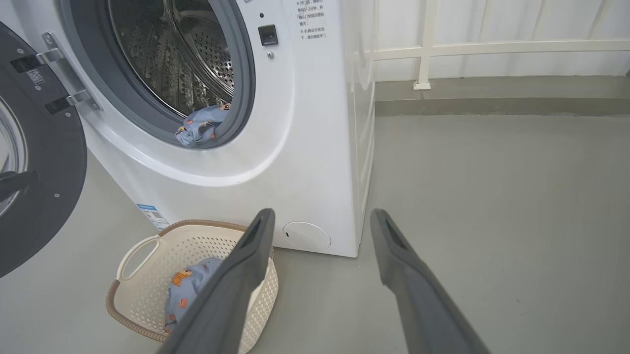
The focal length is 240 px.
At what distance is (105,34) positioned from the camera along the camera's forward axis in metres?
0.40

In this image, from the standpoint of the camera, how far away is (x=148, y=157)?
1.640 ft

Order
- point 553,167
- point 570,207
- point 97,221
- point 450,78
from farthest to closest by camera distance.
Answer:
point 450,78 > point 97,221 > point 553,167 > point 570,207

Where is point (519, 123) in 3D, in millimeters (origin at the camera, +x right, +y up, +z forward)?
(743, 186, 855)

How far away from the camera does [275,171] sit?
410 millimetres

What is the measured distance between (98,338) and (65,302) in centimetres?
17.9

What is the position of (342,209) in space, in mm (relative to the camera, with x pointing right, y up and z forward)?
(52, -59, 424)

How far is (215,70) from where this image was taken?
67.4 centimetres

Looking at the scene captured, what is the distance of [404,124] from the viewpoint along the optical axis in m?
0.97

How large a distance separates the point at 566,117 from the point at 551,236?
2.073ft

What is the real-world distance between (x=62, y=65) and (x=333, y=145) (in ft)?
1.54

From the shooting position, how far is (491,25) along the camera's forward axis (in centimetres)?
87.1

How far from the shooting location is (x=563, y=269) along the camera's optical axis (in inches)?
17.38

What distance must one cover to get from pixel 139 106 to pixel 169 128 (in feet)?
0.22

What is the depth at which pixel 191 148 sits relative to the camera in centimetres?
45.7

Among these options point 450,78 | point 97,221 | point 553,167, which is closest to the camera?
point 553,167

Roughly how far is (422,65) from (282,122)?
847 mm

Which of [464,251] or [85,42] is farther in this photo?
[464,251]

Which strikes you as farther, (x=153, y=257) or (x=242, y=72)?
(x=153, y=257)

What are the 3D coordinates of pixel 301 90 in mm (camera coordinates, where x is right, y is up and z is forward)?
(-14, 107, 306)

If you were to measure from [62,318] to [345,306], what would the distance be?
2.131 feet

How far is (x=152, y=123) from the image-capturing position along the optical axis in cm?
44.5

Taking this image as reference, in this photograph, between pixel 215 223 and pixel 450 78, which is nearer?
pixel 215 223
